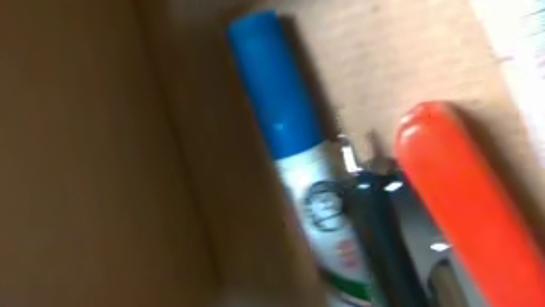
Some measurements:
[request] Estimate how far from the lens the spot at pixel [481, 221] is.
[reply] 15.0cm
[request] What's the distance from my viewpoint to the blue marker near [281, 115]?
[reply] 16.0cm
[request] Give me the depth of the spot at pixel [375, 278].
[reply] 16.4cm
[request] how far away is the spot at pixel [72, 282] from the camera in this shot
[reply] 14.5cm
